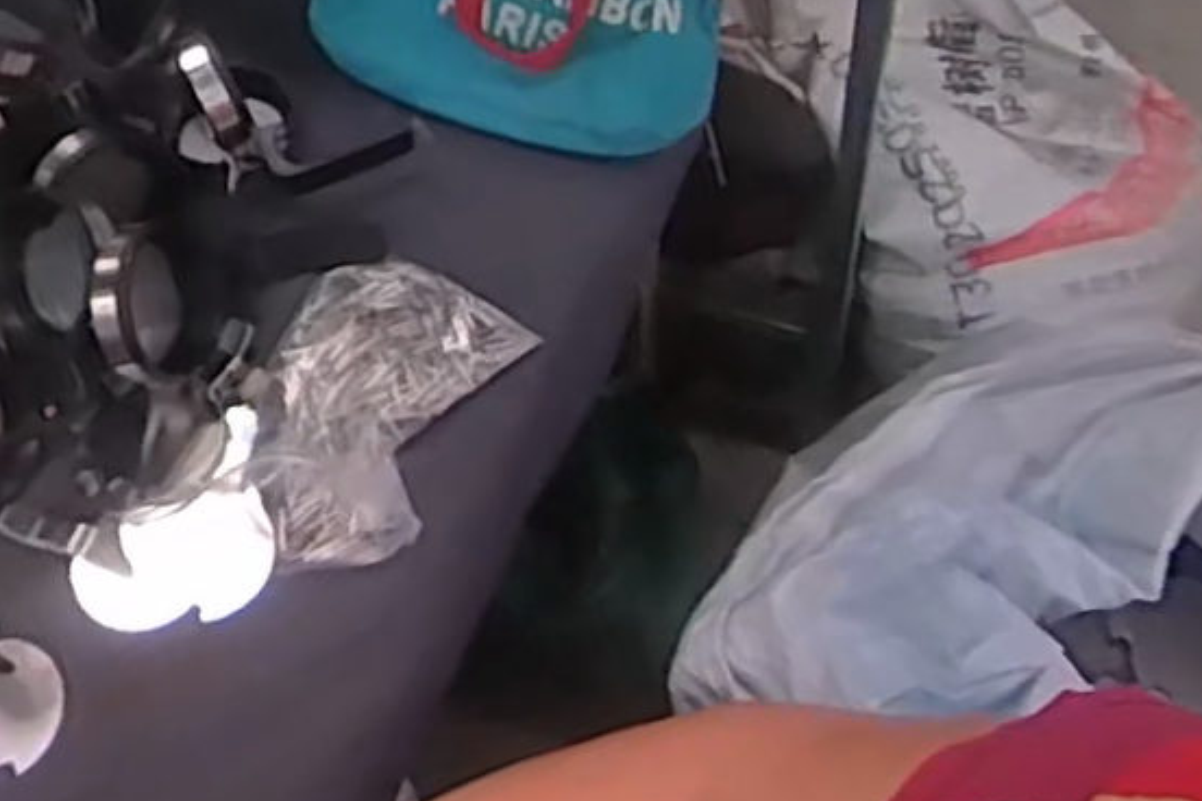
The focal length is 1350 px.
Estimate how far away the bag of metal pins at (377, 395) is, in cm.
59.7
